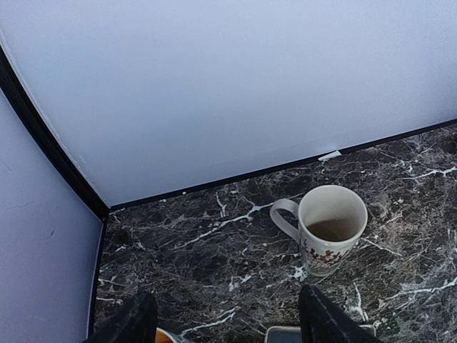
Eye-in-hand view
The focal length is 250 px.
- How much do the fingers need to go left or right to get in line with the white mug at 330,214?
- right 16.0 cm
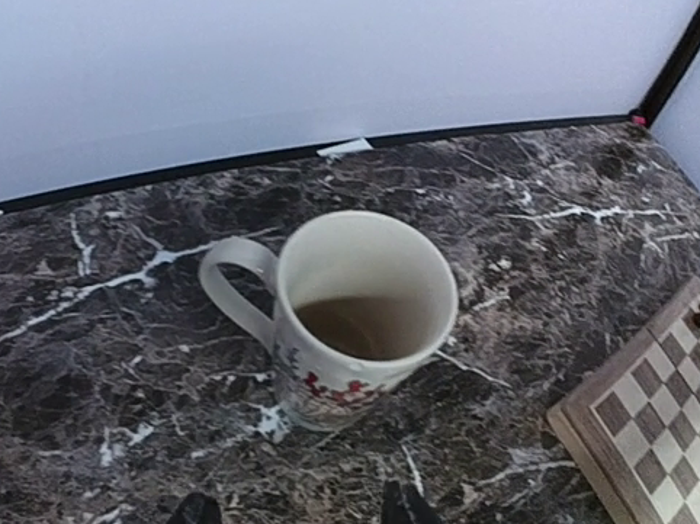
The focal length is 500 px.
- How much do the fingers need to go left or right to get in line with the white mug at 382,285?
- right 5.1 cm
